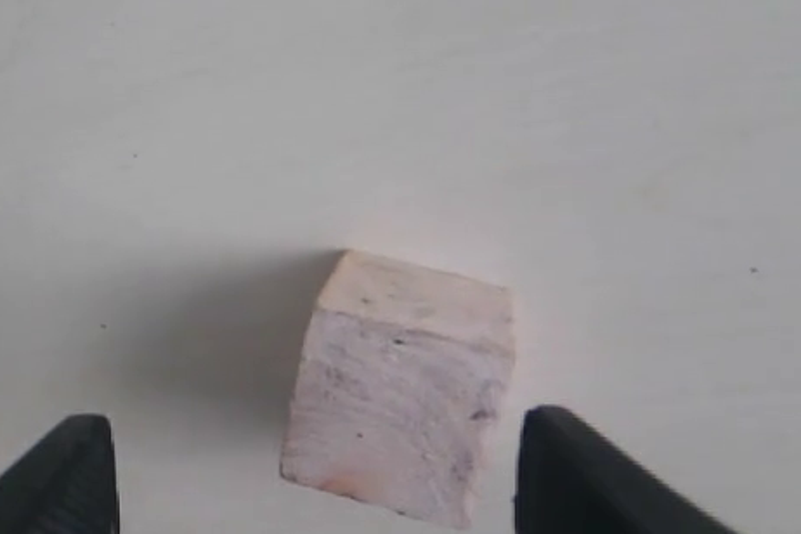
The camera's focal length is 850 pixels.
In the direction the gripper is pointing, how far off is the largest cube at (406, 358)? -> Approx. 4.0 cm.
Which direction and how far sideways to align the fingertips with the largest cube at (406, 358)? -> 1.8 cm right.
